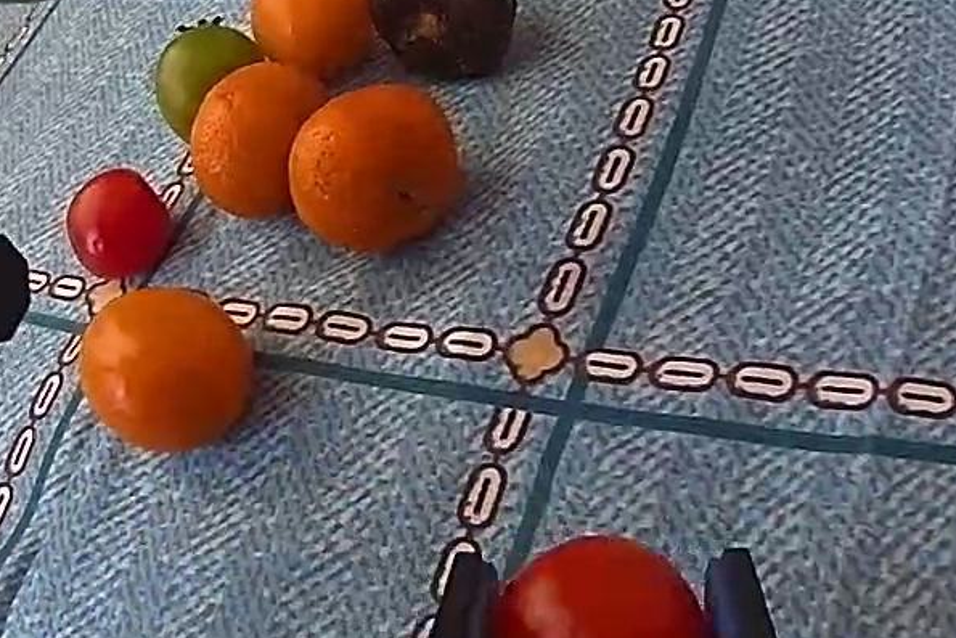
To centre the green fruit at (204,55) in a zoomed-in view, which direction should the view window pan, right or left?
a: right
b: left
b

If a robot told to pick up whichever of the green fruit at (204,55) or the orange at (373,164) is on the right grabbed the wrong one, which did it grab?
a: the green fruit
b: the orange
a

